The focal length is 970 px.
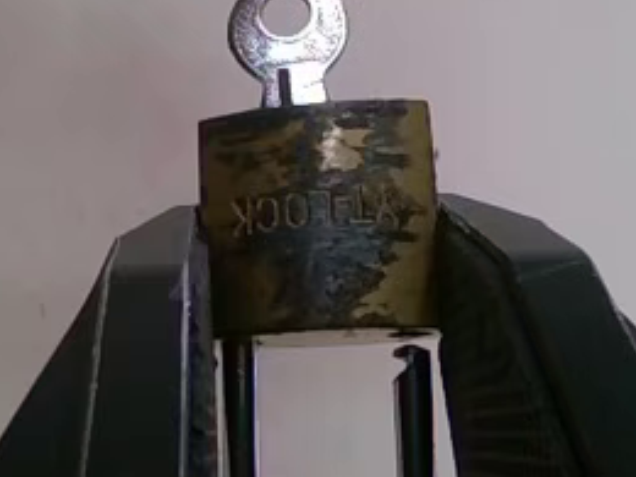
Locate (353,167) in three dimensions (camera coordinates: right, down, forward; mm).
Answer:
(3, -7, 91)

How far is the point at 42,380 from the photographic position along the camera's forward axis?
0.069 meters

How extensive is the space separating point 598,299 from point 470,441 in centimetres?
1.7

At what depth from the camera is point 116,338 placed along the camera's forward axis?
0.235 feet

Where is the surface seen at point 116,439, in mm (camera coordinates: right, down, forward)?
(-14, 14, 65)

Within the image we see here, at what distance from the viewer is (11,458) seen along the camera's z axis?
0.064 m

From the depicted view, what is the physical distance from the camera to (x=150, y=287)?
7.7 cm

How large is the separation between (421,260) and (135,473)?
38mm

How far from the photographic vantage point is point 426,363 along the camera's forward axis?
0.320ft

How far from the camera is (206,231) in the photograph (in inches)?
3.69

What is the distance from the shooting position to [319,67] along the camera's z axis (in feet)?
0.336

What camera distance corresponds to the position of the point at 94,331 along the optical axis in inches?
2.86

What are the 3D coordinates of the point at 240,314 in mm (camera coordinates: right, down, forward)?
(-7, 7, 91)

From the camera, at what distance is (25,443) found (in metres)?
0.065
